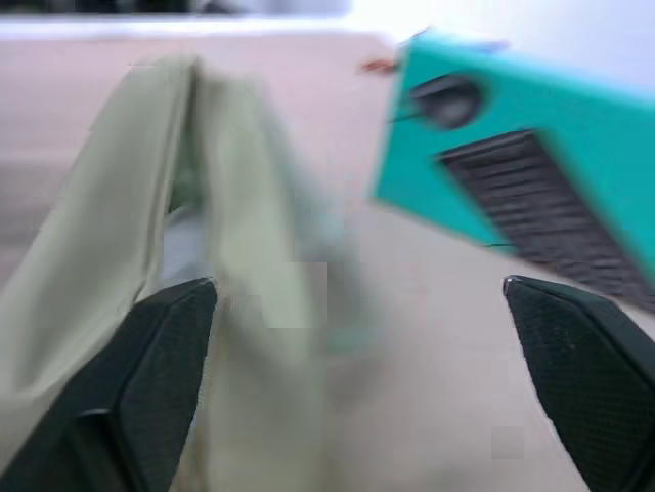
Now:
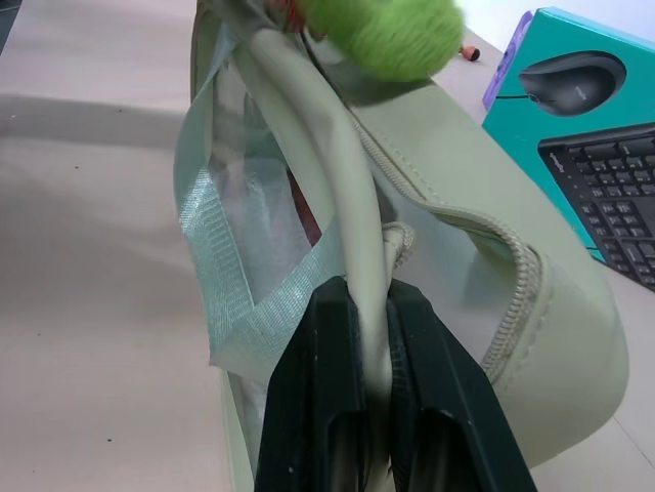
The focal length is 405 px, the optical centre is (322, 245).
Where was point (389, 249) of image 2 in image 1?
moved
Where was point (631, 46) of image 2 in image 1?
[487, 66]
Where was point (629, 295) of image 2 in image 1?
hidden
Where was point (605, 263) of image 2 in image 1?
[519, 255]
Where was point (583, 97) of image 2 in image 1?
[461, 113]
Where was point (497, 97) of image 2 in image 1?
[391, 120]
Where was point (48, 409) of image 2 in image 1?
out of view
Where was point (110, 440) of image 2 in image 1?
out of view
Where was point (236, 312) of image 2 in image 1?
hidden
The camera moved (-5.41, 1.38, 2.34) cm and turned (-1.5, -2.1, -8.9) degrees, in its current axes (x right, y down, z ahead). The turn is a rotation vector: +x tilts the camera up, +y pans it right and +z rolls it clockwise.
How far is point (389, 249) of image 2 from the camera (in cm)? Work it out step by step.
Same point in image 1: it moved, so can't triangulate
Depth by eye ≈ 8.8 cm
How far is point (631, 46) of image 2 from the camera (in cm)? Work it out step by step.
Same point in image 1: (487, 66)
Lens distortion: small
Without the rotation = (487, 66) rotated by (1.5, 2.1, 8.9) degrees = (534, 80)
Shift in x = 534 − 631 = -97 px
Pixels from centre = 534 − 322 = 212 px
Depth = (focal length × move right − pixels from centre × move ahead) ÷ shift = (405 × (-5.41) − 212 × 2.34) ÷ (-97) = (-2191.05 − 496.08) ÷ (-97) = -2687.13 ÷ (-97) = 27.7 cm
